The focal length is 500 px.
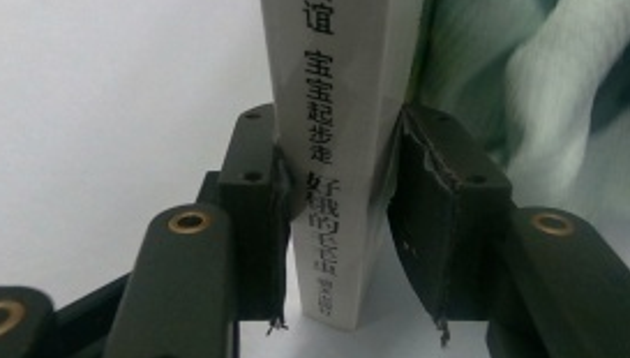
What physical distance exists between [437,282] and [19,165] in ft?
0.514

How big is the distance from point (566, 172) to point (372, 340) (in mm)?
72

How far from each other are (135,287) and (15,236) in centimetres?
12.2

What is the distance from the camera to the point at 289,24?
66 mm

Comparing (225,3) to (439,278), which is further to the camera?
(225,3)

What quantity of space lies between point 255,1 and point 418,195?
16.7 cm

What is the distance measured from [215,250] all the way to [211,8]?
0.589 feet

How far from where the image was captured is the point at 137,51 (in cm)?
20.8

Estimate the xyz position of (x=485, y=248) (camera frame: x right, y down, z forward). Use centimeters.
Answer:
(2.7, 1.1, 8.0)

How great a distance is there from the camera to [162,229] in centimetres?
7.4

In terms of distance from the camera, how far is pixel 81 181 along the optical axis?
173 millimetres

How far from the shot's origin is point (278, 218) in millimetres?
83

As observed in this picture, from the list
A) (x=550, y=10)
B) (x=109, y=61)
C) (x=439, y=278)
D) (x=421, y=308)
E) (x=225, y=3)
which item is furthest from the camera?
(x=225, y=3)

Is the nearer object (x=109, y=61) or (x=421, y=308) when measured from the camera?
(x=421, y=308)

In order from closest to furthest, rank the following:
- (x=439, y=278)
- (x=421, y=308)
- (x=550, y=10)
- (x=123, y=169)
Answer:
(x=439, y=278), (x=550, y=10), (x=421, y=308), (x=123, y=169)

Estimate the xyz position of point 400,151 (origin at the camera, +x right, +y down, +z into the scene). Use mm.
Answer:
(16, -5, 95)

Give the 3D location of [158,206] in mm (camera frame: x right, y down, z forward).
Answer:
(-52, 9, 166)

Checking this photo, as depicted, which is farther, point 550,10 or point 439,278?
point 550,10

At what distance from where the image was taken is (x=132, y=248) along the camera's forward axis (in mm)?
158

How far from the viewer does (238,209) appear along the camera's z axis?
0.080 m

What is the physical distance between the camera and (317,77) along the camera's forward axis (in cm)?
7.1

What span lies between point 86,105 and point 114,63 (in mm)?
24

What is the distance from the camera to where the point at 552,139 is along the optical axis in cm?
9.5
